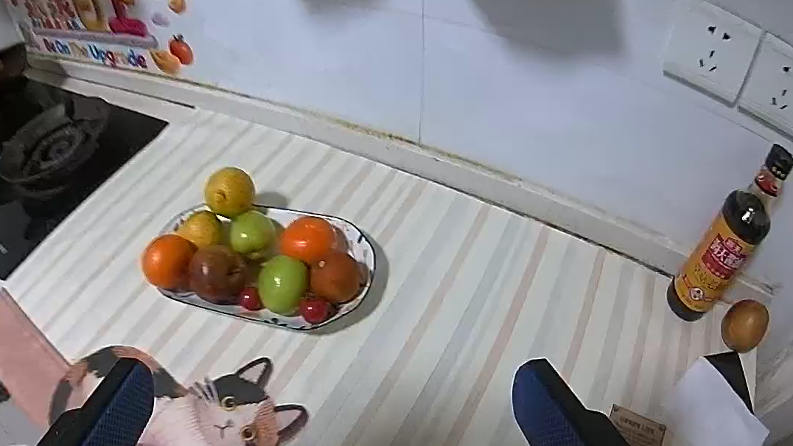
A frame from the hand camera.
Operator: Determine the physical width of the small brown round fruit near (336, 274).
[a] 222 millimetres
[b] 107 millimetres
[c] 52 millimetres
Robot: c
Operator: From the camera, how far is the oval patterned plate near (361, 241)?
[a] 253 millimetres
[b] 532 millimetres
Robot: b
